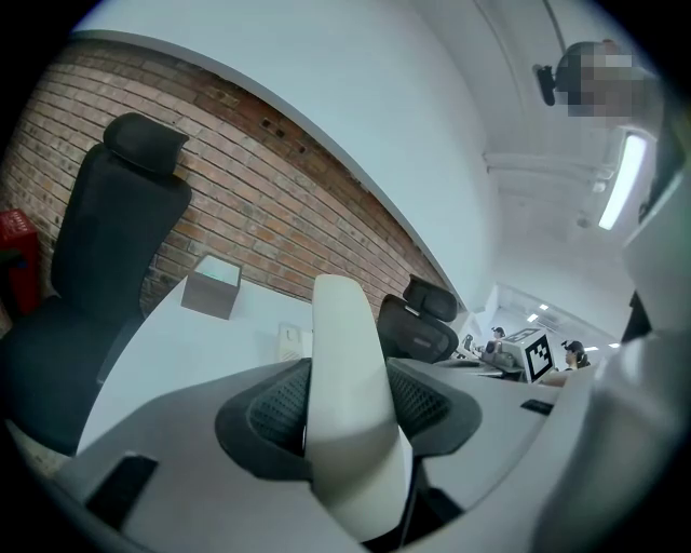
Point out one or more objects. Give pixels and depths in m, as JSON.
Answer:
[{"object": "handset", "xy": [348, 389], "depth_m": 0.092}]

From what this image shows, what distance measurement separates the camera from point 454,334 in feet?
2.119

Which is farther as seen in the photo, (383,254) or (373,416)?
(383,254)

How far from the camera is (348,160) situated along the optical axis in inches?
24.77

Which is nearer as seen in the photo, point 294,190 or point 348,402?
point 348,402

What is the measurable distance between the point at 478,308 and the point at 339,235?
2.736m

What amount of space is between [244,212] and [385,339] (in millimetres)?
1007

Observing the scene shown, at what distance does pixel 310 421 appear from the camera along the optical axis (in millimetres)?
75

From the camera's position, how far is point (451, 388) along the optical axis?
0.060 metres

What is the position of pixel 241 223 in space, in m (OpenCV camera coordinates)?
(-0.442, -0.224, 0.590)

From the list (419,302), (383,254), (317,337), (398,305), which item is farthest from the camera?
(383,254)

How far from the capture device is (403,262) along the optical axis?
120.6 cm

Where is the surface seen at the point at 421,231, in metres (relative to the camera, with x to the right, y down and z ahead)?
(0.486, -0.298, 0.999)

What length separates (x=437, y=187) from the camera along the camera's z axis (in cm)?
95.5

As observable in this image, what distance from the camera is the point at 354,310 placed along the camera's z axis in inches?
4.95

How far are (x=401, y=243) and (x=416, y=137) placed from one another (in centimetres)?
68.8

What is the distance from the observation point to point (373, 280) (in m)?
1.095

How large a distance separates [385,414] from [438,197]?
127.3 centimetres
